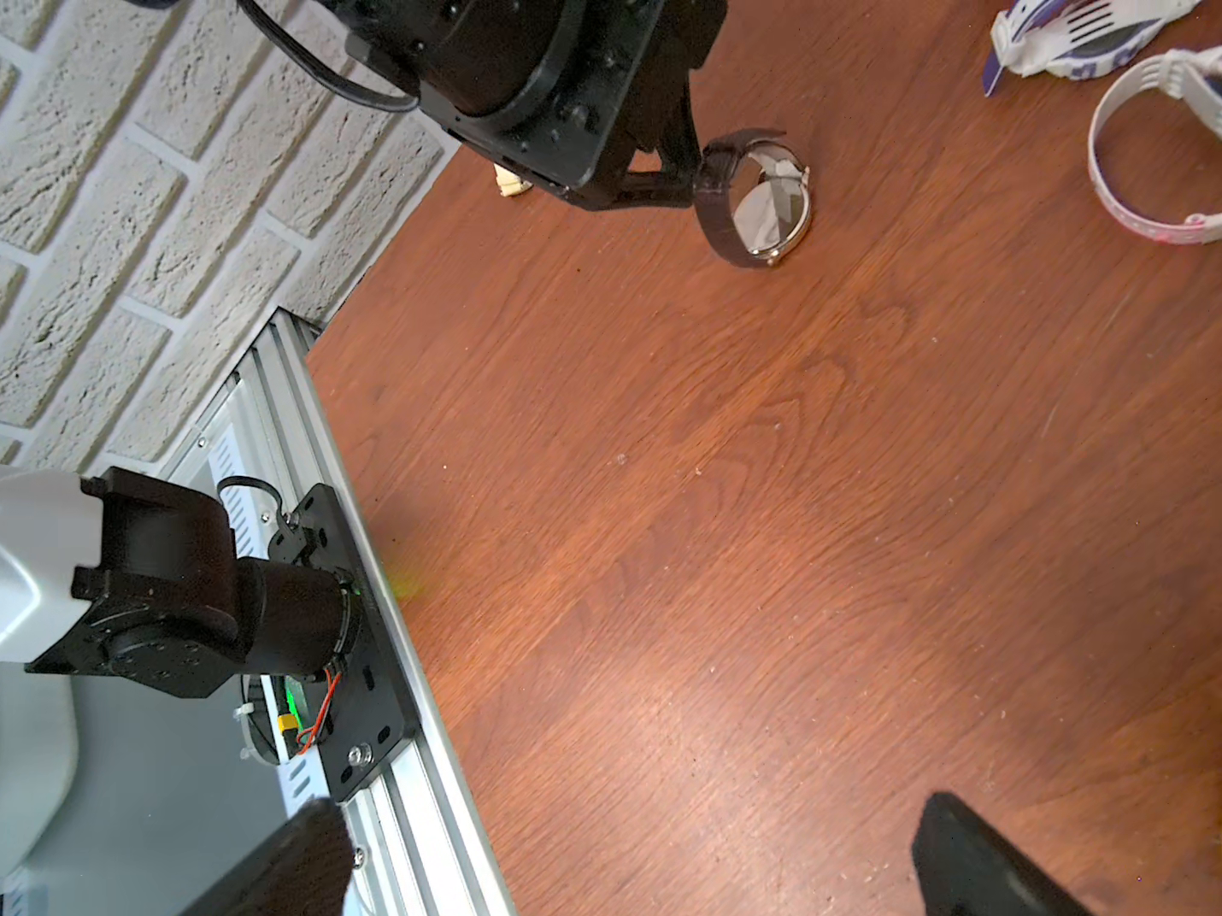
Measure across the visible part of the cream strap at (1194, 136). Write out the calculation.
Actual span ~ 6.6 cm
Opposite edges: (1175, 49), (1218, 239)
Span in pixels = sqrt((1218 - 1175)**2 + (239 - 49)**2) = 195 px
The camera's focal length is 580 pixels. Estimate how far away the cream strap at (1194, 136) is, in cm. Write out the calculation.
Distance from the camera = focal length * actual span / span in pixels = 580 * 6.6 / 195 = 19.6 cm
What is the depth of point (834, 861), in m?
0.212
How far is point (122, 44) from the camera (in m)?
0.365
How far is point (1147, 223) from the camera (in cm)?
20.2
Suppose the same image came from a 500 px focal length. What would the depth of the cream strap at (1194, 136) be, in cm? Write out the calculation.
Distance from the camera = focal length * actual span / span in pixels = 500 * 6.6 / 195 = 16.9 cm
